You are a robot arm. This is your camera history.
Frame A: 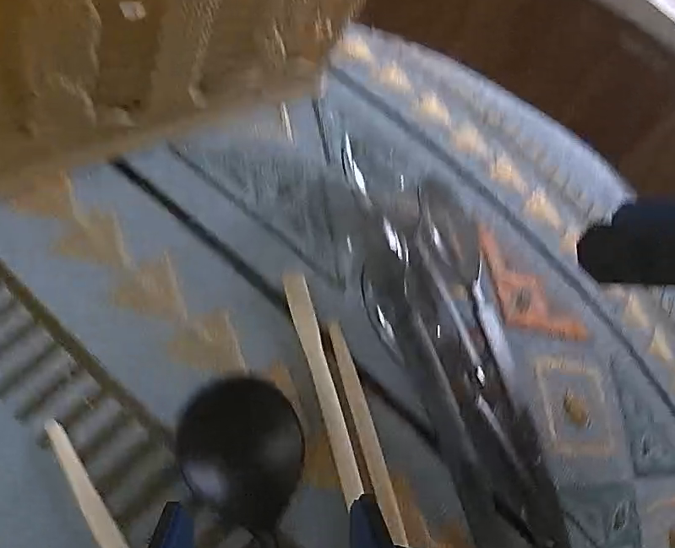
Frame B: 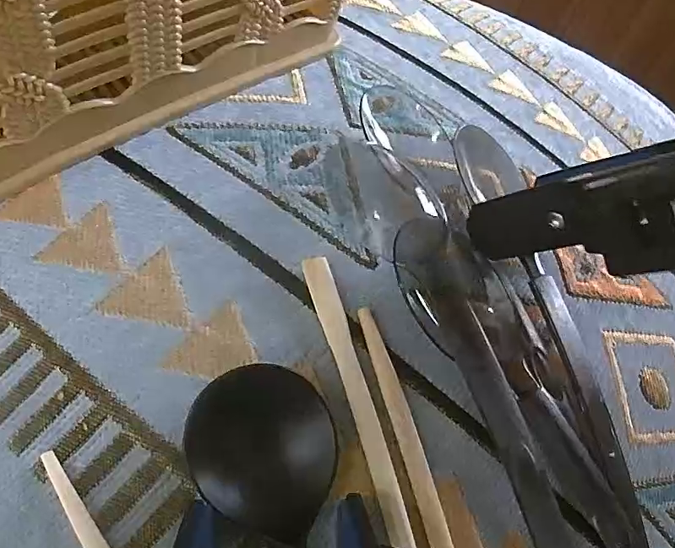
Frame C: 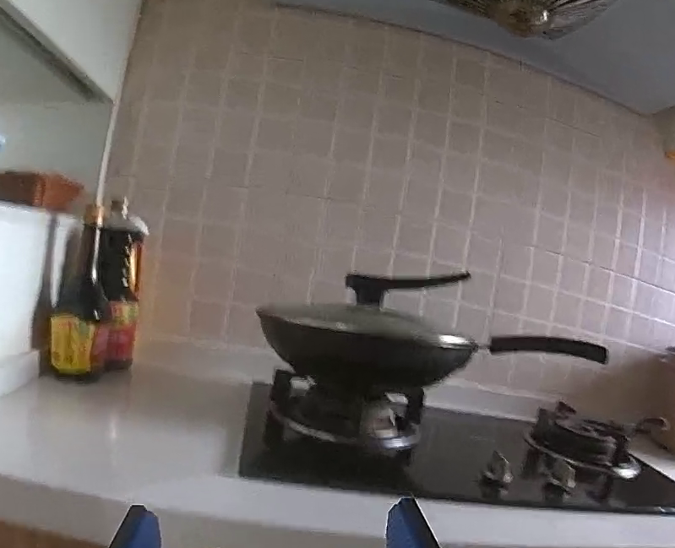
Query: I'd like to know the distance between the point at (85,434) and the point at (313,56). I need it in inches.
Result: 32.3 inches
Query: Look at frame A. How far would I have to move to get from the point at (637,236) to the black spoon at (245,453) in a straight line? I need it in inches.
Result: 4.9 inches
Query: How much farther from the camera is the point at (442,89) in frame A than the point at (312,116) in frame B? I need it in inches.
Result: 4.2 inches
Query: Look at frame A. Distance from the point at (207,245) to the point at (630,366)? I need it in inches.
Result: 8.7 inches
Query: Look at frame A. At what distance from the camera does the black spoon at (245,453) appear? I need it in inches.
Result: 5.1 inches
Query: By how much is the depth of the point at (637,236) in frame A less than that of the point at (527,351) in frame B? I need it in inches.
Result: 1.4 inches
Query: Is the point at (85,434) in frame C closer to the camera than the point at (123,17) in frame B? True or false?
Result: false
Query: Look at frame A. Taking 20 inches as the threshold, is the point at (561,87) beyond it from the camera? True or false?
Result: true
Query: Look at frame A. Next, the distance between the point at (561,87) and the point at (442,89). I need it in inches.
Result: 20.3 inches
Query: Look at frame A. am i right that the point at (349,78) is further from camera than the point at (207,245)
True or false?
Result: true
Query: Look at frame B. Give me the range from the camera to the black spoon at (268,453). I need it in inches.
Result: 4.4 inches
